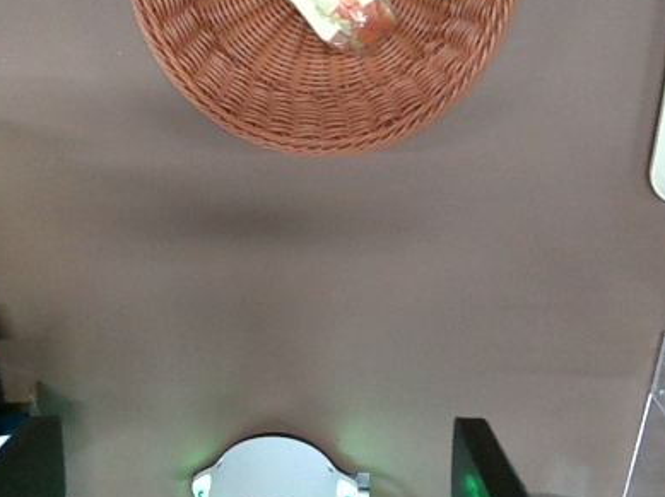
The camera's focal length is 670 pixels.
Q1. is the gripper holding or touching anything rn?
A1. Nothing that I can see

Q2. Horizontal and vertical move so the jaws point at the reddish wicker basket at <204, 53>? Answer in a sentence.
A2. 7.5 cm left and 12.0 cm up should do it.

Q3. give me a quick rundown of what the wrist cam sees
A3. A round woven basket with a small wrapped item in it sits at the top of a plain grey-brown surface. Dark gripper parts and a pale rounded piece show along the bottom, with a greenish glow near them. Bits of a white object and a clear-looking object are cut off at the right edge.

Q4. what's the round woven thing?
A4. A wicker basket

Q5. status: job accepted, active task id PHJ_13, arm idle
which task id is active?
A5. The active task id is PHJ_13.

